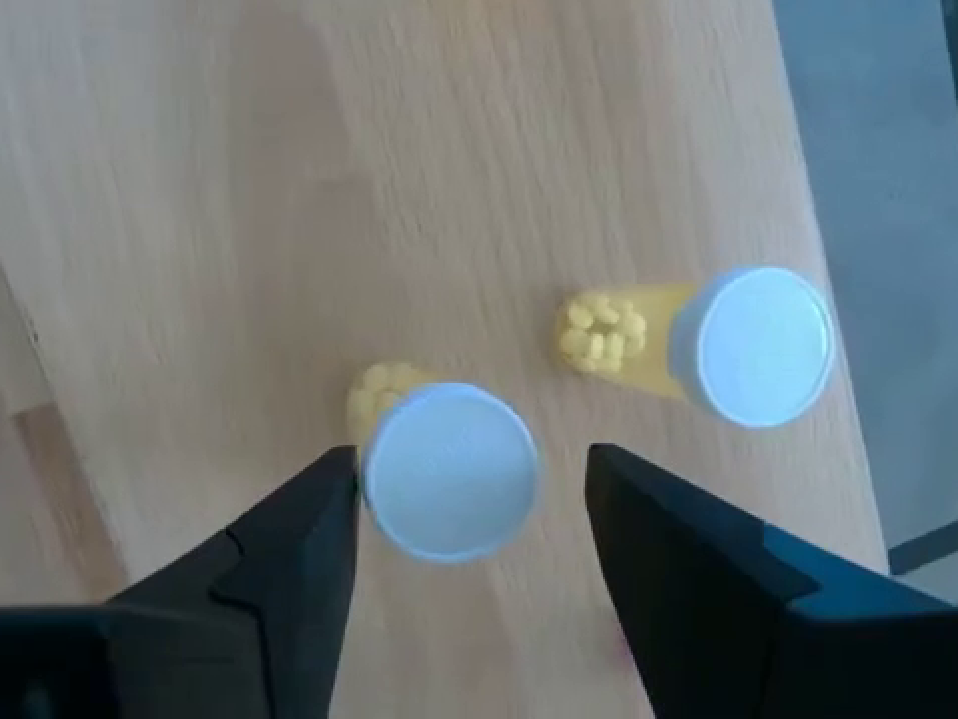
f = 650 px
> How far away does the shelf board sit from the point where this was shot (cm)? No need to be exact. Spell it out.
Fourteen centimetres
> Give the depth of the yellow bottle relative to the camera. Give it in cm. No need to be exact. Spell it out.
Nine centimetres
> Jaw opening for the yellow bottle (cm)? No need to be exact. Spell it out.
Three centimetres
> If you measured straight from the shelf board at (170, 238) to the yellow bottle at (450, 474) with a ruler, what would you get (cm)? No need to be exact. Spell it out.
Nine centimetres
